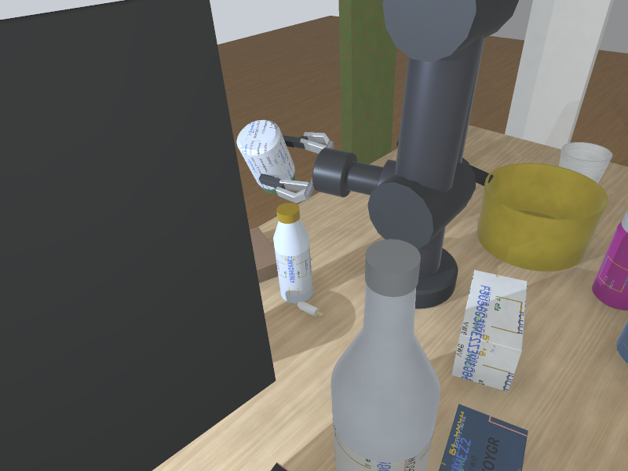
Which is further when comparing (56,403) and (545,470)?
(545,470)

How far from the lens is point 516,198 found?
2.554ft

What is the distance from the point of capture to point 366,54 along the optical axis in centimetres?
178.3

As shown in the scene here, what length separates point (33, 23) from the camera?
20.1 cm

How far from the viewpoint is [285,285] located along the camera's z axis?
2.052ft

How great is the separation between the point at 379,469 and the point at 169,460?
26.3 centimetres

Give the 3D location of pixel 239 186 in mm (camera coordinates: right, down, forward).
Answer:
(-54, -35, 316)

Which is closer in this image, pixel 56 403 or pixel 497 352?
pixel 56 403

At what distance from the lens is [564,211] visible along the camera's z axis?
74.9cm

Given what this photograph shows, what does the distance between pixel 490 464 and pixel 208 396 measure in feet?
0.886

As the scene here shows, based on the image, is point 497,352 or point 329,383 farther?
point 329,383

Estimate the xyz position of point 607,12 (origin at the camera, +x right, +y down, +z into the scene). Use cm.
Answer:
(121.9, -92.5, 184.1)

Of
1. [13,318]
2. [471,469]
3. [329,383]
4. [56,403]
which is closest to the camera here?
[13,318]

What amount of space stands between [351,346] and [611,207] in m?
0.717

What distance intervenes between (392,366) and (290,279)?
353 millimetres

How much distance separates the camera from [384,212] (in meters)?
0.564

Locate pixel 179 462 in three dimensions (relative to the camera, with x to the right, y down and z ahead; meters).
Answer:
(-0.141, 0.237, 0.462)

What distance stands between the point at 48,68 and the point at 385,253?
192mm

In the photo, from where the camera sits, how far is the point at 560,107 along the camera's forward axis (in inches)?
83.88

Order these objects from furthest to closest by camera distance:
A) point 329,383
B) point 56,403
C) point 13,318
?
1. point 329,383
2. point 56,403
3. point 13,318

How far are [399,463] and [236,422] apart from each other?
0.806 ft

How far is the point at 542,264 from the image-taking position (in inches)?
25.92

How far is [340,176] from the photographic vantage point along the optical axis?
0.669 m
